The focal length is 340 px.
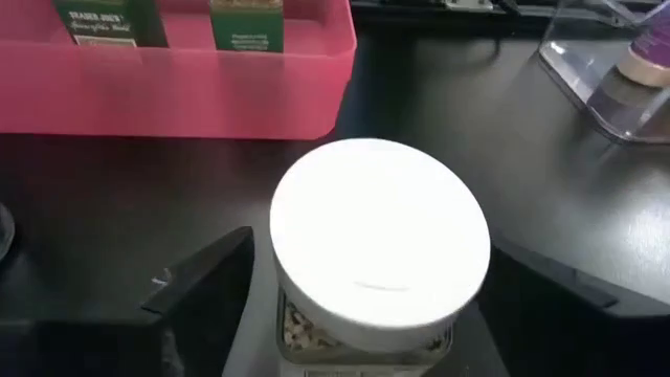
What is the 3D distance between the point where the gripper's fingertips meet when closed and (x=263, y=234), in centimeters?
9.4

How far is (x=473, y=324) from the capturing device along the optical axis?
164 mm

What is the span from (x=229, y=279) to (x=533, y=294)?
0.070 m

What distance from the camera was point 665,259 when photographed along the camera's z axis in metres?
0.196

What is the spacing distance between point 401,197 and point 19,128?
25.9 cm

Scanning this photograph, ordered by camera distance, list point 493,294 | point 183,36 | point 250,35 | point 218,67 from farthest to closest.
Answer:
point 183,36 > point 250,35 > point 218,67 > point 493,294

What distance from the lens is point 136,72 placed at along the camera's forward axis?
0.183 m

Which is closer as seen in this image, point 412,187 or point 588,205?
point 412,187

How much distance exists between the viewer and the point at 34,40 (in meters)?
0.274

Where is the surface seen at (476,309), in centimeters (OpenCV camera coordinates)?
(7.2, 6.2, 16.9)

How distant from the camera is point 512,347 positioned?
8.2cm

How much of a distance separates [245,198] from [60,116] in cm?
12.7

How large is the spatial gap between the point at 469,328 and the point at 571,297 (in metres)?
0.111

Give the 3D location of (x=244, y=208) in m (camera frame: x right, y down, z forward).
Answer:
(-0.052, 0.013, 0.199)

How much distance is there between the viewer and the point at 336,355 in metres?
0.075

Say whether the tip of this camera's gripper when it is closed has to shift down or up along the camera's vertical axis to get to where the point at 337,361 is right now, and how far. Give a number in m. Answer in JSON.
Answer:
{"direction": "down", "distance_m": 0.022}

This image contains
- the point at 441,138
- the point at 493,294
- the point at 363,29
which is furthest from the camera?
the point at 363,29

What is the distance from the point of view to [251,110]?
21.1 centimetres

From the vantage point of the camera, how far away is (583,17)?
0.305 metres

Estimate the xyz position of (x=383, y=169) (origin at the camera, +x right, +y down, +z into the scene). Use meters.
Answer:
(0.011, -0.004, 0.077)

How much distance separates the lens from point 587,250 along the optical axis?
19.6cm

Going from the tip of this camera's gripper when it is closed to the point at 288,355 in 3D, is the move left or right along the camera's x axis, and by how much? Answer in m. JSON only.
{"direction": "left", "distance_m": 0.021}

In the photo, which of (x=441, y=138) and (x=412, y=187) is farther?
(x=441, y=138)

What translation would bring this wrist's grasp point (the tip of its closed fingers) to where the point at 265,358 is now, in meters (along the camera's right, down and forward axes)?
(-0.040, 0.057, 0.039)

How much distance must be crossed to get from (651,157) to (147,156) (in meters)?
0.362

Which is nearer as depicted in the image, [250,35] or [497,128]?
[250,35]

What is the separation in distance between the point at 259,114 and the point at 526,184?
0.597 ft
